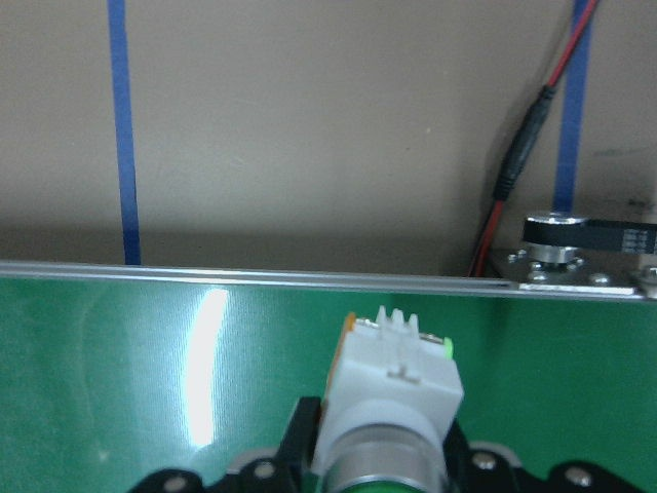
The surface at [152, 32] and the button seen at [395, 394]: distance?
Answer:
22.9 centimeters
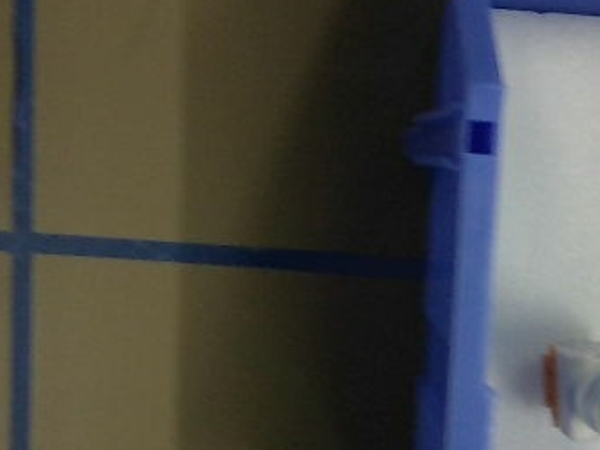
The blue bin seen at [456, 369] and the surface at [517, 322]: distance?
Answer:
12.8 centimeters
